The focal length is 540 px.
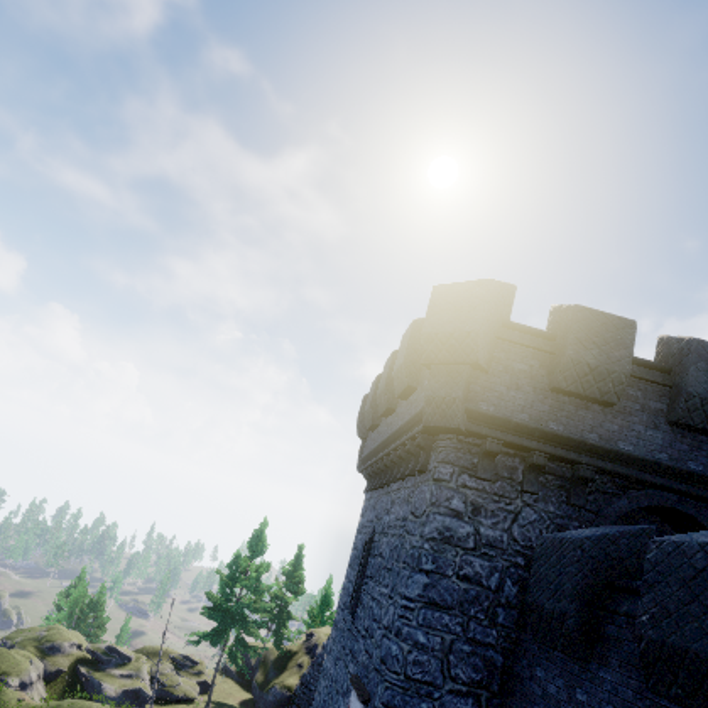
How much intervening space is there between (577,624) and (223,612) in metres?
31.2

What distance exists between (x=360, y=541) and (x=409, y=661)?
8.13m

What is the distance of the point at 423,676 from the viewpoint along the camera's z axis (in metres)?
9.94

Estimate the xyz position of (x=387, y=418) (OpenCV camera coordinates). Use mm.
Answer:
(1036, 2156, 17235)

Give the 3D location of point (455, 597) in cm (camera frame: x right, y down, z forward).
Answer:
(202, 492, 1051)

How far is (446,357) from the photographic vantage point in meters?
11.7

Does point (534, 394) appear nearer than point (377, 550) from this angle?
Yes

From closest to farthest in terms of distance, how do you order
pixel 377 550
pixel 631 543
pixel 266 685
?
1. pixel 631 543
2. pixel 377 550
3. pixel 266 685

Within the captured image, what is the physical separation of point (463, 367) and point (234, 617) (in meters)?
29.7

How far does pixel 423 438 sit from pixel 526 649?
4693 mm

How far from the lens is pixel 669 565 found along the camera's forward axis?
21.3 feet

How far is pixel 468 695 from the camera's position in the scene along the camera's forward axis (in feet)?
32.7

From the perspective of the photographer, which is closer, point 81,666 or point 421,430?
point 421,430

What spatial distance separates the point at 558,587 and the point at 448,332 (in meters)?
5.35

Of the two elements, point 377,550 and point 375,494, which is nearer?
point 377,550

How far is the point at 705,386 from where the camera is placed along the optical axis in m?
11.6

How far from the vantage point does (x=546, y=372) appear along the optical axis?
1178 centimetres

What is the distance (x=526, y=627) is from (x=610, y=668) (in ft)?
8.91

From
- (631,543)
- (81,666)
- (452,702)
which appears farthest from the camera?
(81,666)

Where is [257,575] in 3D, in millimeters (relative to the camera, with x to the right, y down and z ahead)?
(-6473, 14992, 34372)

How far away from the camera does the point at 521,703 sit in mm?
9376

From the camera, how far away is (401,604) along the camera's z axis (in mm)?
10731

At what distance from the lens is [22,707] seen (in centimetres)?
2118
